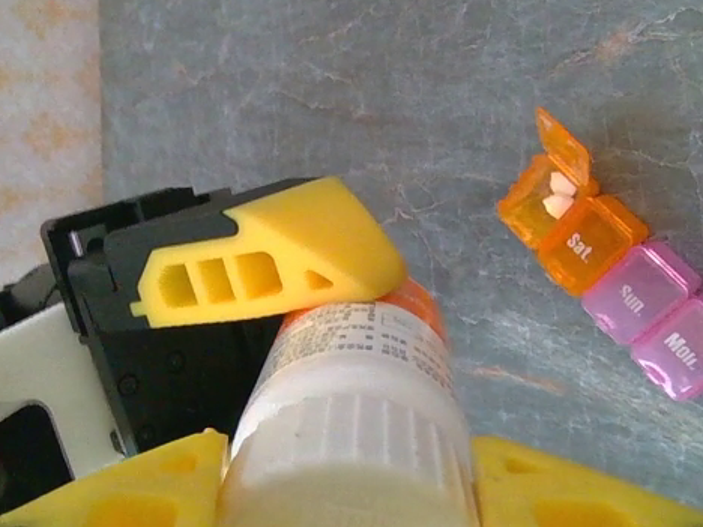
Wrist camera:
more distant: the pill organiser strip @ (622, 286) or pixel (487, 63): pixel (487, 63)
